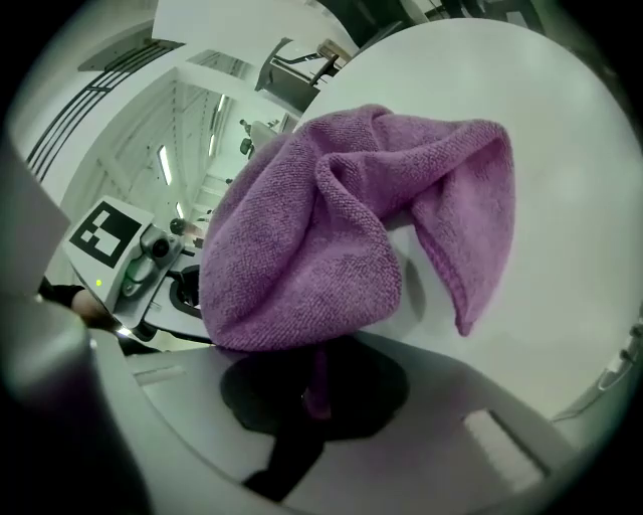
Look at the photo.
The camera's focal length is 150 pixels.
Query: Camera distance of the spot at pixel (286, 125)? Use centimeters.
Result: Roughly 197.5 centimeters from the viewpoint.
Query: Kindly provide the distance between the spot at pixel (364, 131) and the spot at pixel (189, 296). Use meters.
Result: Straight line: 0.232 meters.
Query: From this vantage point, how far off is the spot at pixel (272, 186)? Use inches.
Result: Depth: 3.4 inches.
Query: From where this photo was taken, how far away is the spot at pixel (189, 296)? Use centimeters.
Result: The spot at pixel (189, 296) sits about 13.4 centimeters away.
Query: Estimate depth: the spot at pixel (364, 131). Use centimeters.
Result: Looks like 9.8 centimeters.
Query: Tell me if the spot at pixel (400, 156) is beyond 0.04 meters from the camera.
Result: Yes.
